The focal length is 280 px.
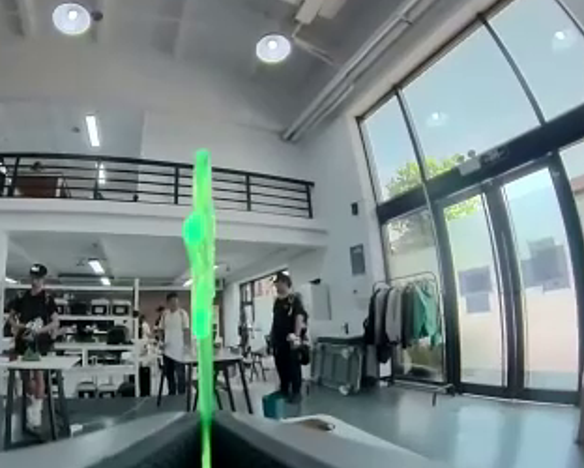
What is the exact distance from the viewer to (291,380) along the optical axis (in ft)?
11.881

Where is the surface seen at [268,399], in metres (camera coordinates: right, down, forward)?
(-0.164, 1.675, 2.609)

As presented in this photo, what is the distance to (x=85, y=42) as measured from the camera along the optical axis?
4089 millimetres

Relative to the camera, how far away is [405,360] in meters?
4.346

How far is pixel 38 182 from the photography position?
3.444 m

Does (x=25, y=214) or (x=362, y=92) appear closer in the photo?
(x=25, y=214)

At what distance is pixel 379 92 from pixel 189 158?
3534 mm

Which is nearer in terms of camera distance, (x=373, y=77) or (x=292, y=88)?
(x=373, y=77)

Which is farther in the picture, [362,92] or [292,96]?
[292,96]

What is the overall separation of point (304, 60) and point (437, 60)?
262.9cm

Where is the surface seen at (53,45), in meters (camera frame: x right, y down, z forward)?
(-4.230, -3.921, 3.754)

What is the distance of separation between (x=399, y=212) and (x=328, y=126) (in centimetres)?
232.9

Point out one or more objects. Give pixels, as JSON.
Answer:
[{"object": "star stick", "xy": [201, 360]}]

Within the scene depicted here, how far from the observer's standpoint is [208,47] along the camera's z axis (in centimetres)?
499.8

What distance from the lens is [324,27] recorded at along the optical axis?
15.941 ft

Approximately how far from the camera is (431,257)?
4086 millimetres

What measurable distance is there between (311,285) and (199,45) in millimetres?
5089

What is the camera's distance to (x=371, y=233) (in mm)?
4741
